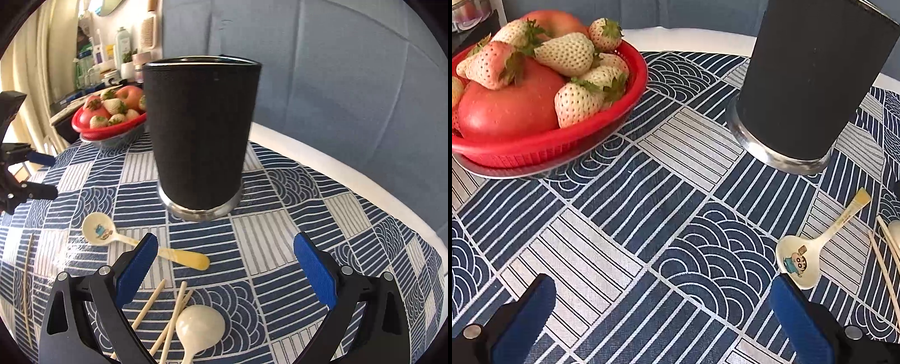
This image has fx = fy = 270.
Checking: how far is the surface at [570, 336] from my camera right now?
0.131 meters.
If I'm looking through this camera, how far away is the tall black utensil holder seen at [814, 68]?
0.152 meters.
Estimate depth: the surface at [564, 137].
0.129 meters.
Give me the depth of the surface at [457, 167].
0.184 meters.
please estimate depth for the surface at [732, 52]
0.338 meters.
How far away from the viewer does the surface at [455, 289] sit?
0.130 meters.
